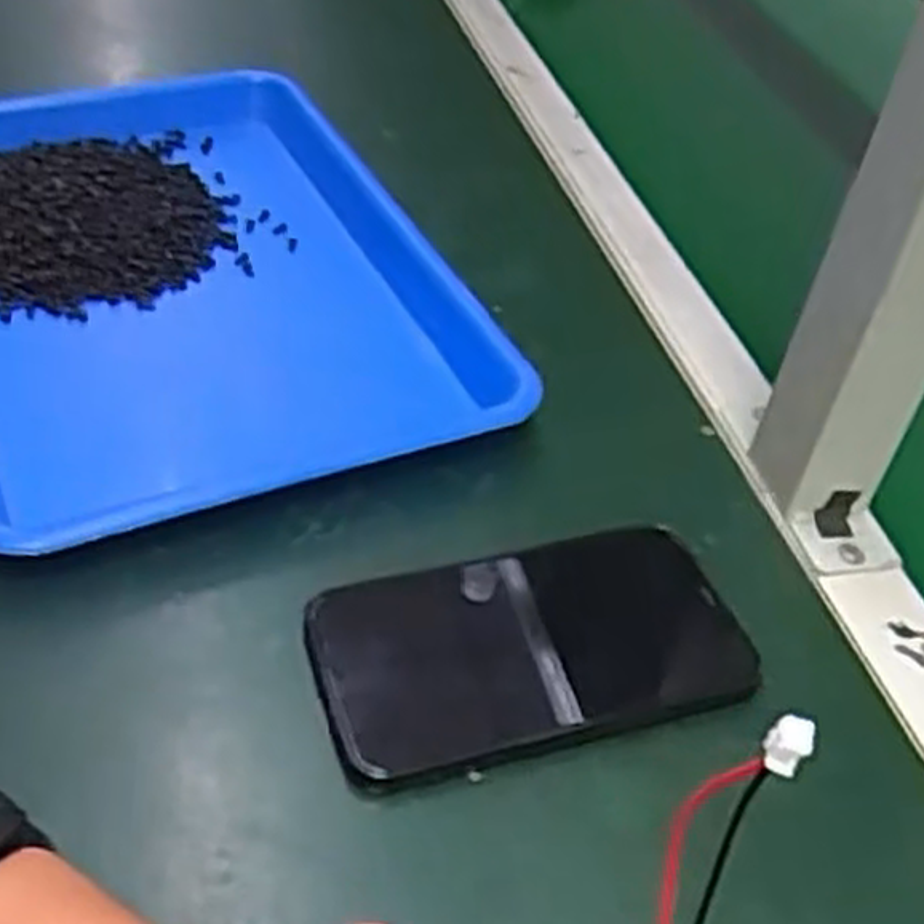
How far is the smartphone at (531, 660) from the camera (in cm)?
43.9
